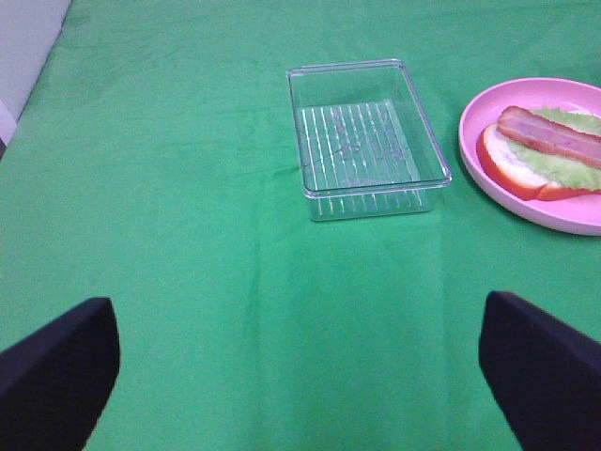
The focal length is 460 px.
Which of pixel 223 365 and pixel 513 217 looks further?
pixel 513 217

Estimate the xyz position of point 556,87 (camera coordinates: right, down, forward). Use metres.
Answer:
(0.289, -0.131, 0.525)

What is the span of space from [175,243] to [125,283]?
2.16 inches

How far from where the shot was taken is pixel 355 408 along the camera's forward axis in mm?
340

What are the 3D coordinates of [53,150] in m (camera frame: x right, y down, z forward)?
(-0.270, -0.060, 0.517)

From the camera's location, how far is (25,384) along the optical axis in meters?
0.082

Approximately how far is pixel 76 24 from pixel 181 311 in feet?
1.678

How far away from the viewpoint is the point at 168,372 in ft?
1.180

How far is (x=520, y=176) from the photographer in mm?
449

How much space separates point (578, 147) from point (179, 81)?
458 mm

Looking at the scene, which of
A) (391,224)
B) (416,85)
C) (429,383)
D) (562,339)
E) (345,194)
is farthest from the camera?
(416,85)

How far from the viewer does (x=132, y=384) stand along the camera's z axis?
0.355 meters

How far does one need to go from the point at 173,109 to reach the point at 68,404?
49.9 centimetres

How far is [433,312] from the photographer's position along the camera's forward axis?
0.386 metres

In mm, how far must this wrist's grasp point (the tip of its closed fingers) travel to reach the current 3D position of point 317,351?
260

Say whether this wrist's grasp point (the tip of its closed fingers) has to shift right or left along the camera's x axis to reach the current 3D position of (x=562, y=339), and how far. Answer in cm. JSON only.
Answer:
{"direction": "right", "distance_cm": 5.2}

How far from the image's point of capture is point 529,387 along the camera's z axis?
0.330 ft

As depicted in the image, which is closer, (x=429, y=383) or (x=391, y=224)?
(x=429, y=383)

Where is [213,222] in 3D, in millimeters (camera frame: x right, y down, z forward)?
(-82, 17, 449)

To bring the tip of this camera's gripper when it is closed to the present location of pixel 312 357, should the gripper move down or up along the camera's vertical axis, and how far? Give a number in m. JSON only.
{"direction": "down", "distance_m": 0.088}

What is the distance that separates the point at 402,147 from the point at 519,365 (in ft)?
1.383

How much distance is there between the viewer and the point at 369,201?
1.448 feet

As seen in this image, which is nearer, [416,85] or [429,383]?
[429,383]

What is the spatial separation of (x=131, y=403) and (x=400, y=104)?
39.8cm

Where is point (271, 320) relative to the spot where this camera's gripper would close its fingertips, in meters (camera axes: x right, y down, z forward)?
(-0.022, 0.064, 0.263)

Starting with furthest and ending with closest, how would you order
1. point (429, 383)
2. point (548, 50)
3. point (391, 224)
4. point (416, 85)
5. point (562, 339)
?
point (548, 50)
point (416, 85)
point (391, 224)
point (429, 383)
point (562, 339)

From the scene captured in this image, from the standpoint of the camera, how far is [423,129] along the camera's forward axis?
0.466m
